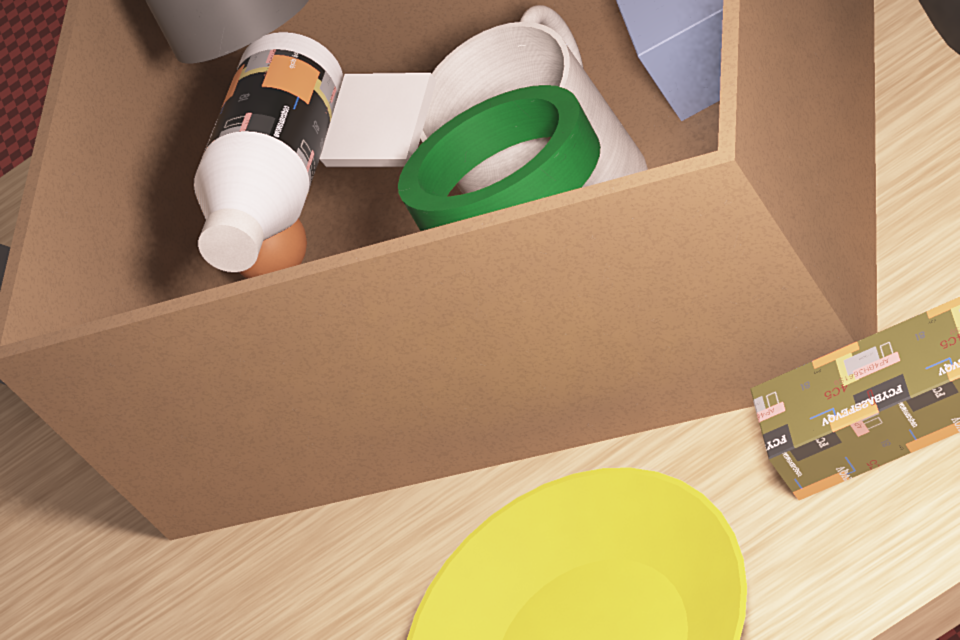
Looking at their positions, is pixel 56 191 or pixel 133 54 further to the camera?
pixel 133 54

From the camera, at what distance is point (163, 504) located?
1451mm

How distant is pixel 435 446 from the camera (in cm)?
138.9

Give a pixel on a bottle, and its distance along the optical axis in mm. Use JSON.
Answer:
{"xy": [265, 146], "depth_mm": 1384}

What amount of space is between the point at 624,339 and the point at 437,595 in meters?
0.154

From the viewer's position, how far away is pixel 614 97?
1.511 metres

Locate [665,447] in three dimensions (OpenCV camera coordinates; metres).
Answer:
(0.090, 0.062, 1.352)

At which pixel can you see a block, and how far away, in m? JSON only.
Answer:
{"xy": [679, 48], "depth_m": 1.439}

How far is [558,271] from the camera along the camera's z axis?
49.97 inches

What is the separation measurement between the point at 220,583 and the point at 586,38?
0.369 m

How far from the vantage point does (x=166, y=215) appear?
1.537 m

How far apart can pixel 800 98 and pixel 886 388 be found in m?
0.147

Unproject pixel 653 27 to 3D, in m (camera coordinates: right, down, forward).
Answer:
(0.090, -0.152, 1.444)

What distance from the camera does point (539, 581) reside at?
1.333m

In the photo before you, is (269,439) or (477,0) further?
(477,0)

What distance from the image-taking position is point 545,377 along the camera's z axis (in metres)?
1.335

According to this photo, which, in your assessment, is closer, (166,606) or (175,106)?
(166,606)

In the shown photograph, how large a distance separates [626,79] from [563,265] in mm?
274

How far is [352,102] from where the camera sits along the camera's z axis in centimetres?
144.1
